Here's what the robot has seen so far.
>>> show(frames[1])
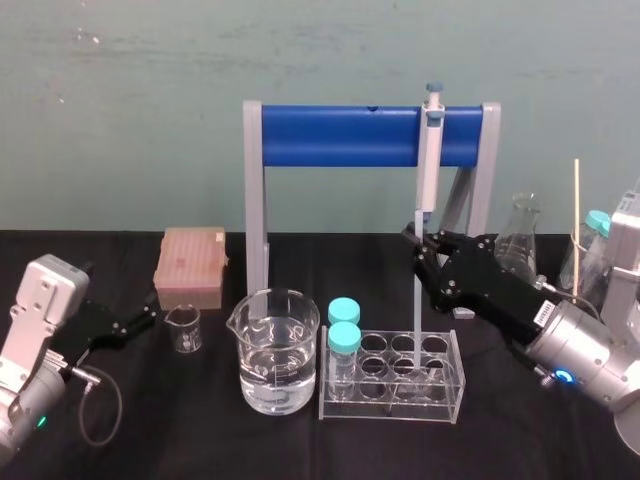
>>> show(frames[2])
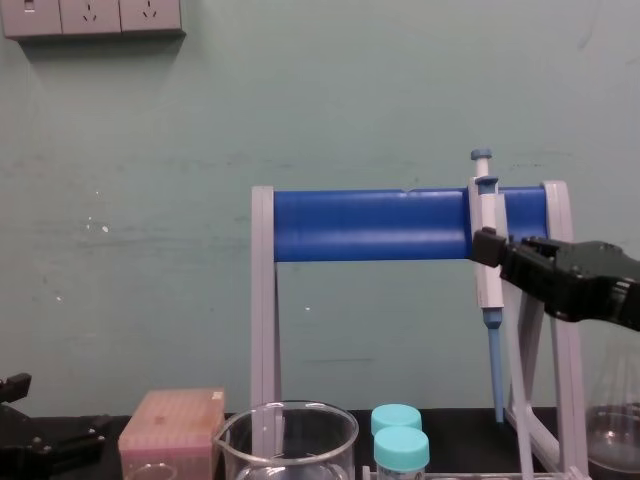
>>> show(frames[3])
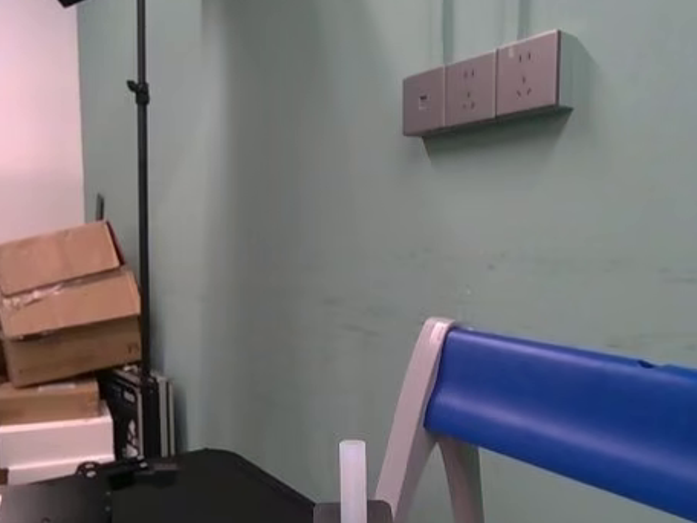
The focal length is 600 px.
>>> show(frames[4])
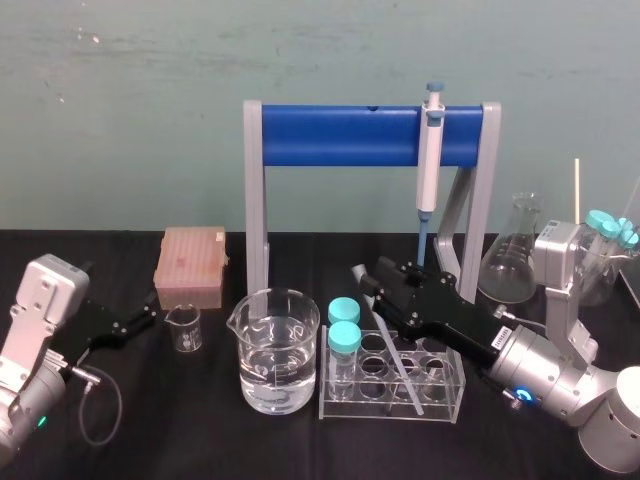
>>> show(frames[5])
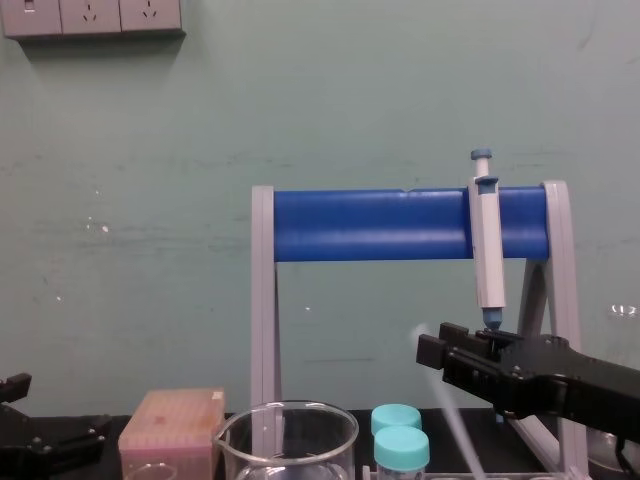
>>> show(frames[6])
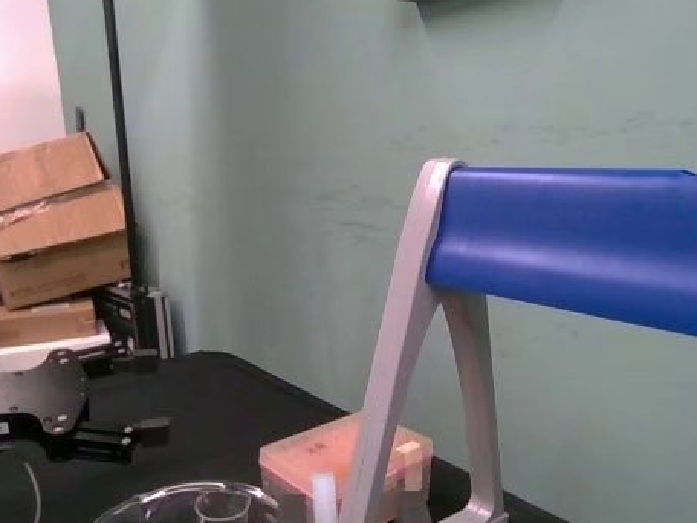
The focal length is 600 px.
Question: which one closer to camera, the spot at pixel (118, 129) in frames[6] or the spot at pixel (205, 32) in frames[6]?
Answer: the spot at pixel (118, 129) in frames[6]

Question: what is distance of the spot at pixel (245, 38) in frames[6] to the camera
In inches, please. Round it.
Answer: 49in

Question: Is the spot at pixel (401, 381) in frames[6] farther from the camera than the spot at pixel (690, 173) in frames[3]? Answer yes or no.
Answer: no

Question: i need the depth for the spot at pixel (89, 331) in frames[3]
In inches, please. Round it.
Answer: 70in

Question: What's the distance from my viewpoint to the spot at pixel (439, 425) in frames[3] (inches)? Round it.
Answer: 15in

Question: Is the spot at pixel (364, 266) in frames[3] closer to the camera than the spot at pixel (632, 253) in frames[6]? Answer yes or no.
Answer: no

